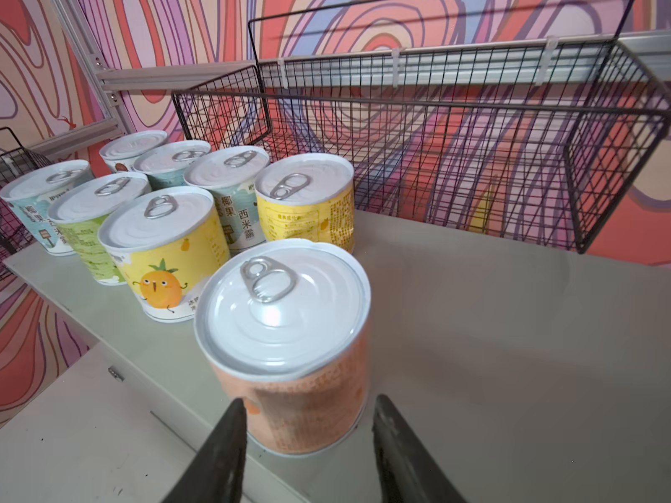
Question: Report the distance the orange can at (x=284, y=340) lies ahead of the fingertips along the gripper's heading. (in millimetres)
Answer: It's 19 mm.

